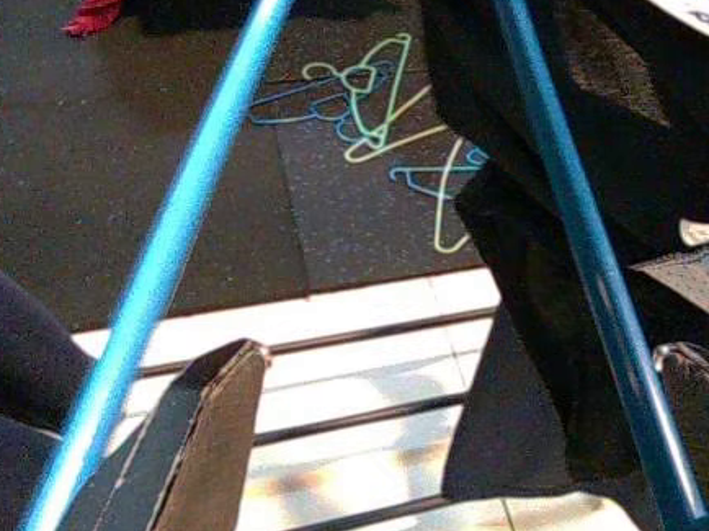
Estimate the distance between the camera and point 307,227. Roughly is fine. around 110 centimetres
From the camera, how far is point 278,174? Roughly is fine. around 117 centimetres
How far into the scene is point 356,317, counting from the camera? Roughly is fine. around 101 centimetres
